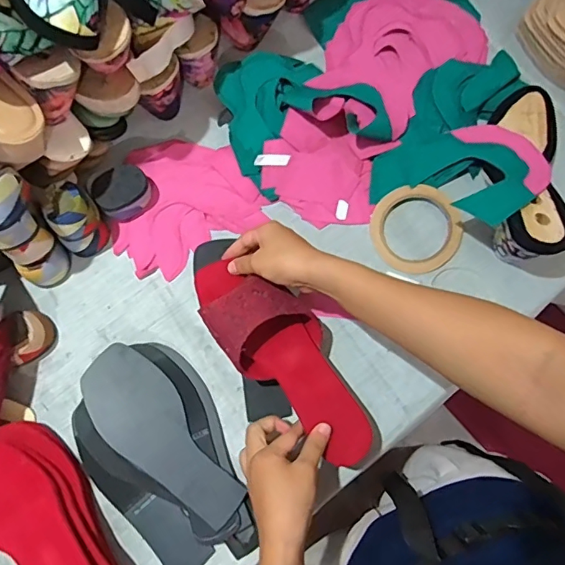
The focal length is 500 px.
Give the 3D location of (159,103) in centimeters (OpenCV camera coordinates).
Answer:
(-14.1, -20.5, 57.0)

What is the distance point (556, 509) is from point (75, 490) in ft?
1.429

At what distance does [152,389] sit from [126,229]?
0.190 meters

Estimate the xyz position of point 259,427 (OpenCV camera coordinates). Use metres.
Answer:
(-0.023, 0.140, 0.481)

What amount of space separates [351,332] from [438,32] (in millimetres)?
399

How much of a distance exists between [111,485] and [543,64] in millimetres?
709

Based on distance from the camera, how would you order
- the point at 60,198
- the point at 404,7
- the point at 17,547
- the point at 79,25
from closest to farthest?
the point at 79,25, the point at 17,547, the point at 60,198, the point at 404,7

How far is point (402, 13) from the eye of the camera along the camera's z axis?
62.7cm

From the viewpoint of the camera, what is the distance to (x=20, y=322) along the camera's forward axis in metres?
0.526

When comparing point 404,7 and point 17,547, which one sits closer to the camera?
point 17,547

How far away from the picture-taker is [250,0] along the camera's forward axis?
1.861 feet

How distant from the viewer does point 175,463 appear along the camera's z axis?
0.504 metres

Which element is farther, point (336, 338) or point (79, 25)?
point (336, 338)

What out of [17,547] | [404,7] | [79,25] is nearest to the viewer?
[79,25]

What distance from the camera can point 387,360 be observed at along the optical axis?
1.779 feet

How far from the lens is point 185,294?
22.26 inches

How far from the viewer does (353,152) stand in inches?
23.25

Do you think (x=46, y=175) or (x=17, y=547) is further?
(x=46, y=175)

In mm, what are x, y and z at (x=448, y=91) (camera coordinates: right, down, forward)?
(203, -234, 609)

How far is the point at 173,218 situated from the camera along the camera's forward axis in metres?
0.585

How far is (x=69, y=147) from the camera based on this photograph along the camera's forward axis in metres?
0.508

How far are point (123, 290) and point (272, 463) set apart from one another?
0.871 feet

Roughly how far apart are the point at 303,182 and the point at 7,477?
43.5 cm
